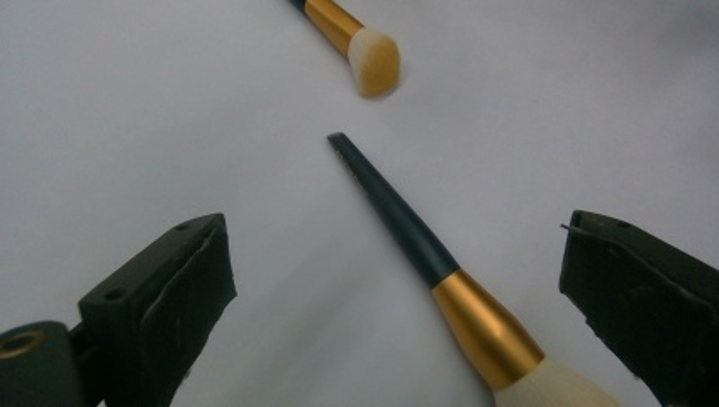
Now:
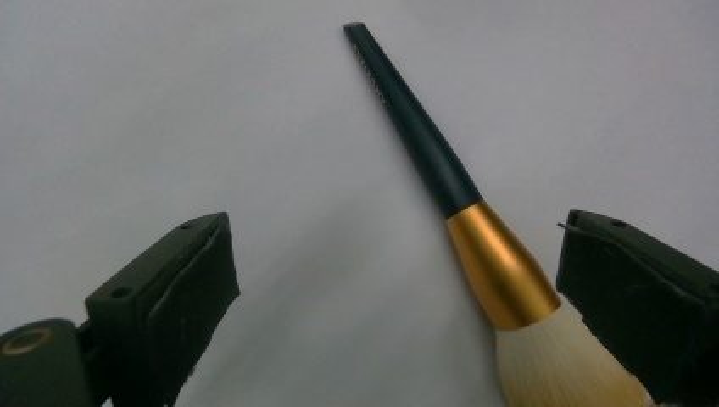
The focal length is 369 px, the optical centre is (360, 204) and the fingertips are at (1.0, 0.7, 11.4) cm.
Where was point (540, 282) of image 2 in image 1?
[523, 339]
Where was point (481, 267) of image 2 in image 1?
[468, 330]
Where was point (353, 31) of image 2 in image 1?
[335, 140]
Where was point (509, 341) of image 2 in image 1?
[505, 400]
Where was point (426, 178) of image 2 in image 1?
[409, 254]
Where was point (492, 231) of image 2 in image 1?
[473, 296]
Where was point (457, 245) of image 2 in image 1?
[443, 311]
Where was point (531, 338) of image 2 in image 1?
[523, 393]
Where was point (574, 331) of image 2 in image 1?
[559, 380]
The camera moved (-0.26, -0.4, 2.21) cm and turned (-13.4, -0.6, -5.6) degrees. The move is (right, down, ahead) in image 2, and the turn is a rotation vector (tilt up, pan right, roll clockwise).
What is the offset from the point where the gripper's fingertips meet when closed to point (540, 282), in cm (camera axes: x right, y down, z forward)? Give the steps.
Match in image 1: (523, 339)
Lens distortion: small
Without the rotation = (523, 339) rotated by (13.4, 0.6, 5.6) degrees = (509, 262)
Parallax in x = 509 - 540 = -31 px
Pixels from centre = 509 - 360 = 149 px
Depth = (focal length * move right - pixels from centre * move ahead) / parallax = (369 * (-0.26) - 149 * 2.21) / (-31) = (-95.94 - 329.29) / (-31) = -425.23 / (-31) = 13.7 cm
Right of the camera = (x - centre x) * depth / focal length = (540 - 360) * 13.7 / 369 = 6.7 cm
Down from the camera = (y - centre y) * depth / focal length = (282 - 204) * 13.7 / 369 = 2.9 cm
Offset = (right, down, depth) - fingertips = (6.7, 2.9, 13.7) - (1.0, 0.7, 11.4) = (5.7, 2.2, 2.3) cm
Between the fingers? no
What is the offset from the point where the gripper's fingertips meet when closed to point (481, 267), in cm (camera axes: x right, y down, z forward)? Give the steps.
Match in image 1: (468, 330)
Lens distortion: small
Without the rotation = (468, 330) rotated by (13.4, 0.6, 5.6) degrees = (458, 249)
Parallax in x = 458 - 481 = -23 px
Pixels from centre = 458 - 360 = 98 px
Depth = (focal length * move right - pixels from centre * move ahead) / parallax = (369 * (-0.26) - 98 * 2.21) / (-23) = (-95.94 - 216.58) / (-23) = -312.52 / (-23) = 13.6 cm
Right of the camera = (x - centre x) * depth / focal length = (481 - 360) * 13.6 / 369 = 4.5 cm
Down from the camera = (y - centre y) * depth / focal length = (267 - 204) * 13.6 / 369 = 2.3 cm
Offset = (right, down, depth) - fingertips = (4.5, 2.3, 13.6) - (1.0, 0.7, 11.4) = (3.5, 1.6, 2.2) cm
Between the fingers? no
